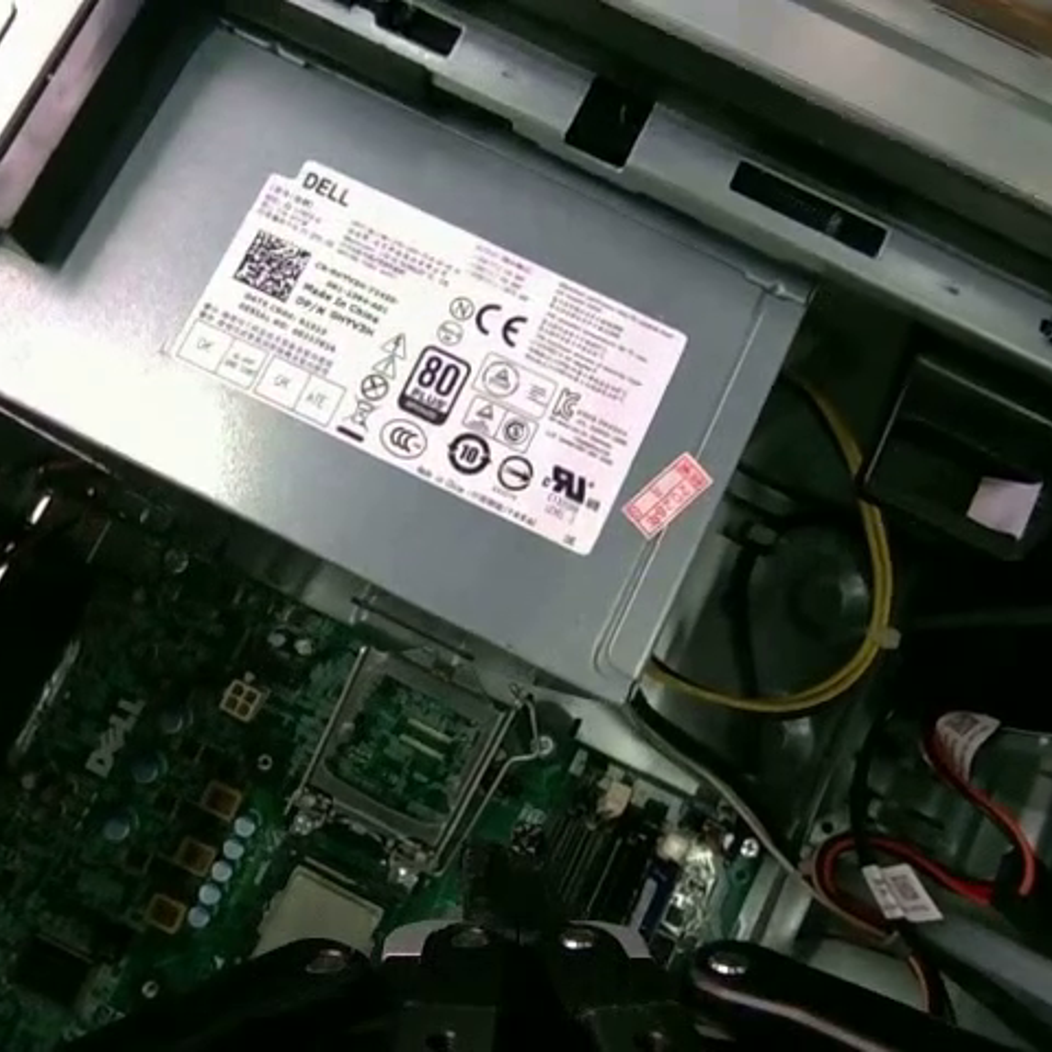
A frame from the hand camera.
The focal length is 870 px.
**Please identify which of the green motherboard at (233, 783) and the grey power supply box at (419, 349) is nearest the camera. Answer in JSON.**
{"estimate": "grey power supply box"}

